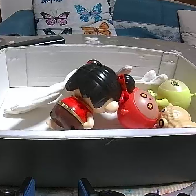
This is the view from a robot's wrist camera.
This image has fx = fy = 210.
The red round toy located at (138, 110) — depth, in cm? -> About 21.8 cm.
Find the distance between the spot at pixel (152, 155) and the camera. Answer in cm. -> About 16.1 cm.
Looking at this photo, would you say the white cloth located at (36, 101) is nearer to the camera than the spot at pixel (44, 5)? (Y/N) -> Y.
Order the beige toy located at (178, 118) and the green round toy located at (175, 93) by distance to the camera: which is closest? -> The beige toy.
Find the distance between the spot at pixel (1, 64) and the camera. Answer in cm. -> About 27.7 cm.
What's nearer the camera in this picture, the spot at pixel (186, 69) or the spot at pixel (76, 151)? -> The spot at pixel (76, 151).
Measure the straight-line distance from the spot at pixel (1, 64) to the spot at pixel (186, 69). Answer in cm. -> About 27.4 cm.
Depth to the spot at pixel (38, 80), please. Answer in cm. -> About 31.9 cm.
